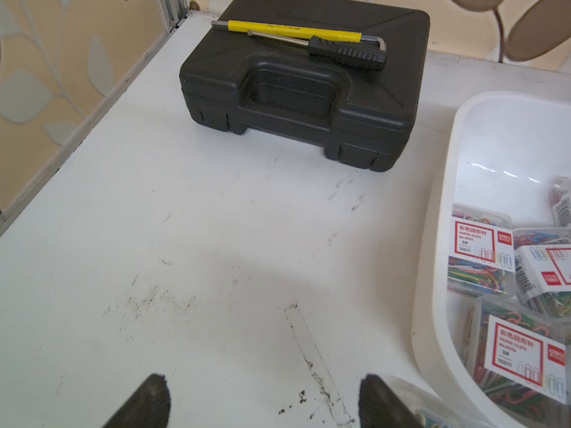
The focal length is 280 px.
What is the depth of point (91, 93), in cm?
40.5
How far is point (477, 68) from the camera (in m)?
0.366
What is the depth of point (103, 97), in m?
0.424
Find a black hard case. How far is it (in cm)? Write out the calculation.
Position in the image: (253, 82)
Edge pixels: (188, 57), (418, 94)
Size in pixels = √((418 − 188)² + (94 − 57)²) = 233 px
Physical size ≈ 22.5 cm
Depth = focal length × physical size ÷ size in pixels = 280 × 22.5 ÷ 233 = 27.0 cm
